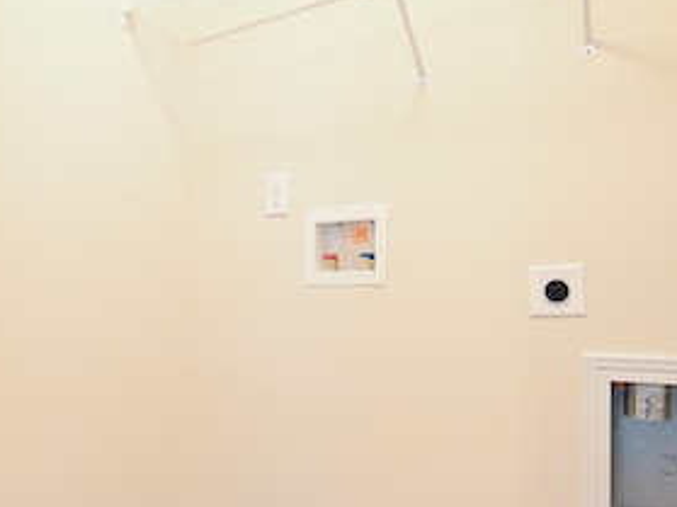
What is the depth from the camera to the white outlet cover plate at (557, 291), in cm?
143.9
